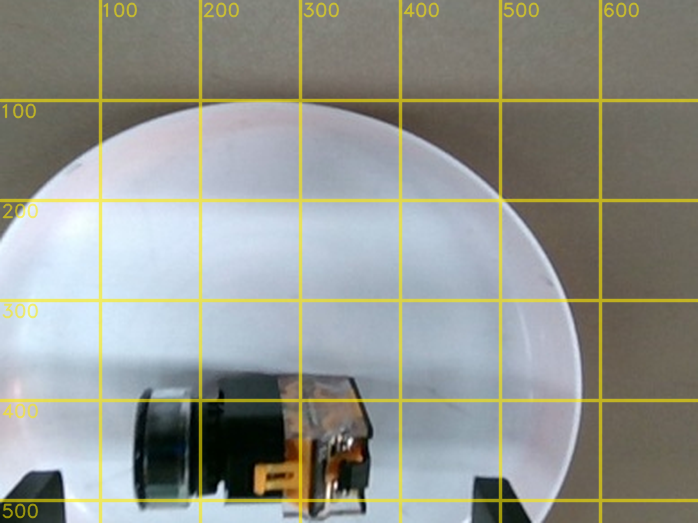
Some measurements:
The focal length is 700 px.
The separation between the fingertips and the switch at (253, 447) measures 3 centimeters.
